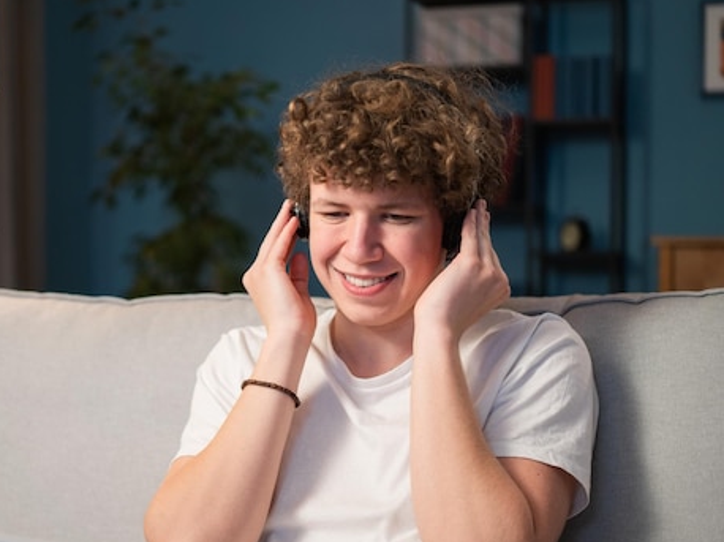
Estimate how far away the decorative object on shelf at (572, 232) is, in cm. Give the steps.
Opposite edges: (574, 216), (574, 253)
Real size ≈ 14.0 cm
Apparent size = 253 - 216 = 37 px
Focal length ≈ 1310 px
Depth = focal length × real size / apparent size = 1310 × 14.0 / 37 = 495.7 cm
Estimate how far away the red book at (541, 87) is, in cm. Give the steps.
Opposite edges: (543, 54), (542, 120)
Real size ≈ 24.8 cm
Apparent size = √((543 - 542)² + (120 - 54)²) = 66 px
Depth = focal length × real size / apparent size = 1310 × 24.8 / 66 = 492.2 cm
